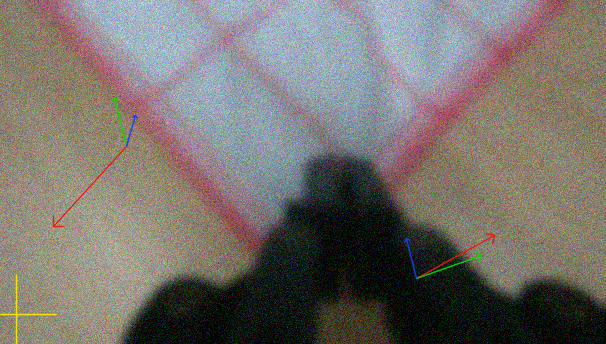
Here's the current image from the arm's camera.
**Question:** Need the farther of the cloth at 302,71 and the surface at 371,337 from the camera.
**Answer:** The cloth at 302,71.

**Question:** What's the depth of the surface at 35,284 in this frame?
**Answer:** Approximately 101 millimeters.

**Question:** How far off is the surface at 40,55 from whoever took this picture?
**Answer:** Approximately 129 millimeters.

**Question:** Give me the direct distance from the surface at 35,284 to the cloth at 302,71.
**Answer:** Approximately 116 millimeters.

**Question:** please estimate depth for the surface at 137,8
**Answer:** Approximately 140 millimeters.

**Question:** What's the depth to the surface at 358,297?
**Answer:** Approximately 78 millimeters.

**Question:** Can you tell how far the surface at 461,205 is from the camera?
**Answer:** Approximately 117 millimeters.

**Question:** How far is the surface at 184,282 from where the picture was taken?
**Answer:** Approximately 61 millimeters.

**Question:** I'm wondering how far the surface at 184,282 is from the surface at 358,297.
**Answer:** Approximately 40 millimeters.

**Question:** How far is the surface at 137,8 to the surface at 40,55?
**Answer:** Approximately 42 millimeters.

